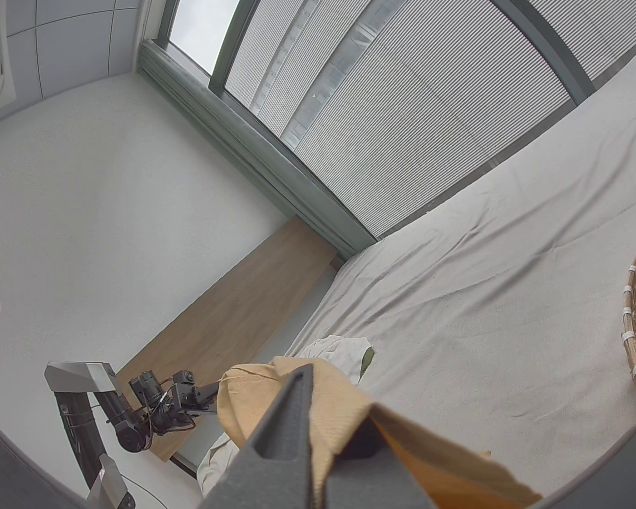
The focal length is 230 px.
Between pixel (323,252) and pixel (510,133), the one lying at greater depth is pixel (323,252).
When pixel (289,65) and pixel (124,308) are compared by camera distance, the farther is pixel (289,65).
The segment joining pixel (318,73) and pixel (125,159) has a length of 1307 mm.
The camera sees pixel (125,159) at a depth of 1172 mm.
